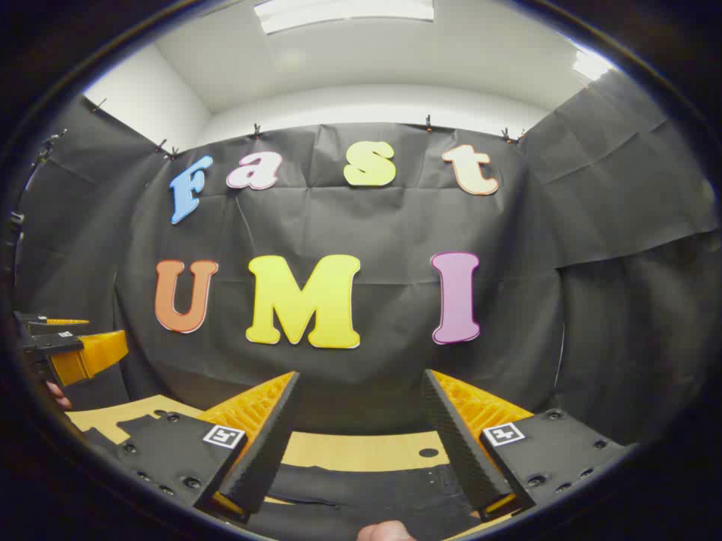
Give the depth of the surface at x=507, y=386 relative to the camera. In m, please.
approximately 0.619 m

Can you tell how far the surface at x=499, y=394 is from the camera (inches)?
approximately 24.3 in

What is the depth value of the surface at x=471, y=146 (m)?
approximately 0.891 m

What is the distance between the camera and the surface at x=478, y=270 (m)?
approximately 0.703 m

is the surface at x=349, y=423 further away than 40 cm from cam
yep

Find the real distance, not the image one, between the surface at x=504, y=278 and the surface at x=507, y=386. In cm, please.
approximately 42.7 cm

